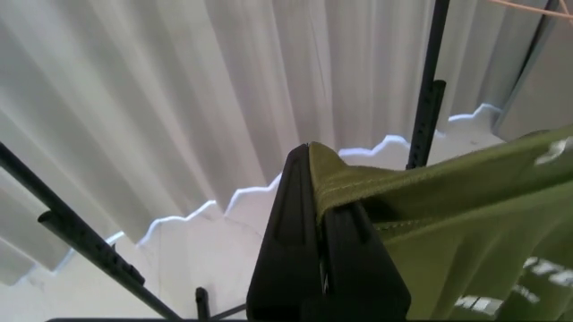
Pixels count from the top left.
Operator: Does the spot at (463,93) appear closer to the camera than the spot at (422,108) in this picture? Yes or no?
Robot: No.
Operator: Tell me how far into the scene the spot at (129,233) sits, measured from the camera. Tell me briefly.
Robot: The spot at (129,233) sits about 131 cm away.
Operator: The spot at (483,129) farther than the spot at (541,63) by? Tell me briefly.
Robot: The spot at (483,129) is farther by 30 cm.
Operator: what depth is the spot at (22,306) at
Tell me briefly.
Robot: Maybe 120 cm.
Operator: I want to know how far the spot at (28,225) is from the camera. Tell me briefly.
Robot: The camera is 119 cm from the spot at (28,225).
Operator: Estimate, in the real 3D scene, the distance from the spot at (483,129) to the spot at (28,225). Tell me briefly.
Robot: That's roughly 219 cm.
